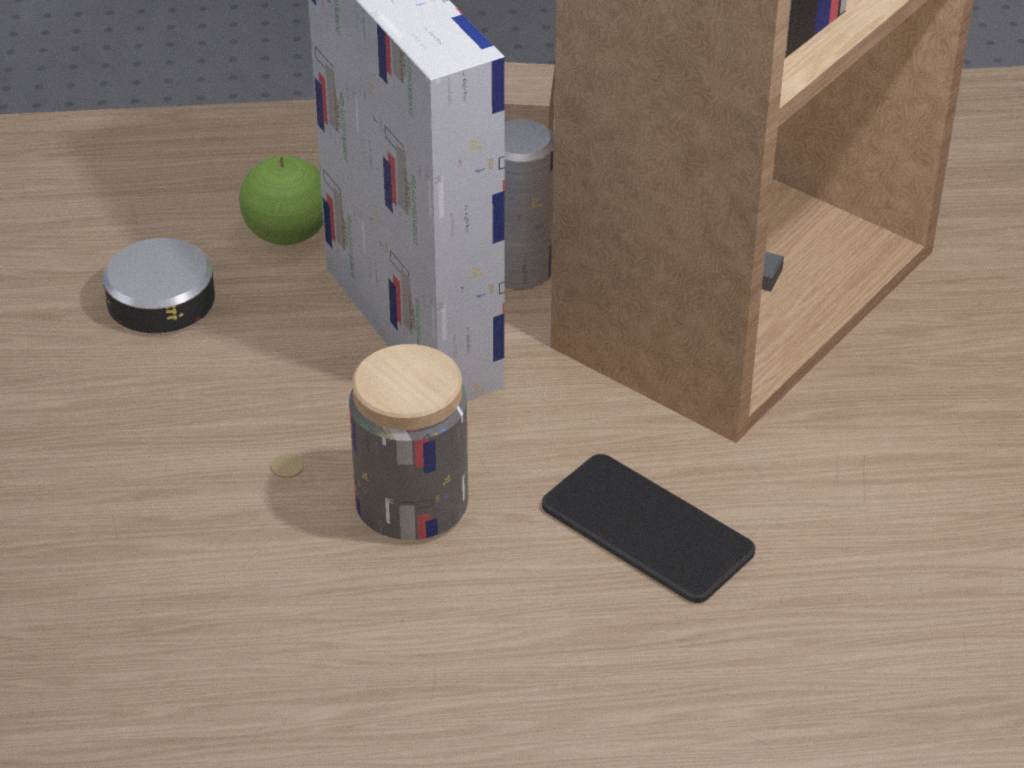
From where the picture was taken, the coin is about 5.4 feet away.
